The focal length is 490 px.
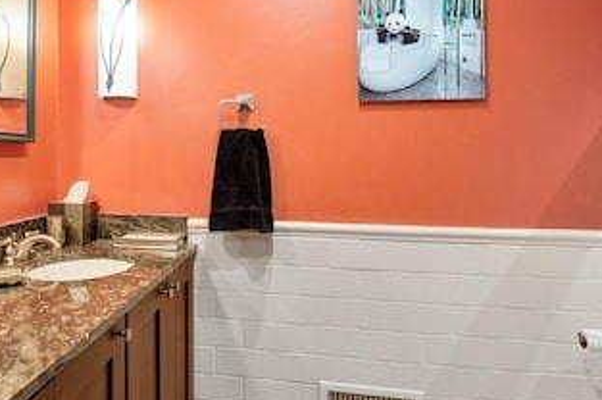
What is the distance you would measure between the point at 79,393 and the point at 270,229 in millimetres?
948

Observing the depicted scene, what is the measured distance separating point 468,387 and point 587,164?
83 centimetres

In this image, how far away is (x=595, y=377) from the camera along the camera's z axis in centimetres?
184

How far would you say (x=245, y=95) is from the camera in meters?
1.75

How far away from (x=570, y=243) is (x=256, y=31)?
49.6 inches

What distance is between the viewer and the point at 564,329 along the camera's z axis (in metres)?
1.83

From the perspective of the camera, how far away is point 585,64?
1780 millimetres

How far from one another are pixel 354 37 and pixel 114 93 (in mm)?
897

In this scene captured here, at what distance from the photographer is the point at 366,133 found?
178 cm

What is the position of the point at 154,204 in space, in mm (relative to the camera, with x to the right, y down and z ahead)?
(-573, 17, 1793)

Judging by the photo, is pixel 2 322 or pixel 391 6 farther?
pixel 391 6

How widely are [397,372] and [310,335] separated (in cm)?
31

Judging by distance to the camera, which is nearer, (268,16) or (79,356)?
(79,356)

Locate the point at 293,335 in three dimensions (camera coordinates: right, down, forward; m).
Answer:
(-0.05, 0.48, 1.82)

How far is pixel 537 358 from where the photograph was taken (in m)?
1.83

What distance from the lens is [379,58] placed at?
1748 millimetres

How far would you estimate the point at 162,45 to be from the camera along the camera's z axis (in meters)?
1.75

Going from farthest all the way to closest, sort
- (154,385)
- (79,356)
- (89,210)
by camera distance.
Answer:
(89,210) > (154,385) > (79,356)

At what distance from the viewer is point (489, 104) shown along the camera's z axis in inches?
70.0

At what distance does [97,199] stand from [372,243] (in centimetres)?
104

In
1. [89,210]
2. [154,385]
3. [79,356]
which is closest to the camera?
[79,356]

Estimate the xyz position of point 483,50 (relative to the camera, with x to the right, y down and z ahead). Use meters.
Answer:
(0.58, -0.50, 1.75)

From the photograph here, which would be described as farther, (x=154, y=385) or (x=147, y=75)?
(x=147, y=75)
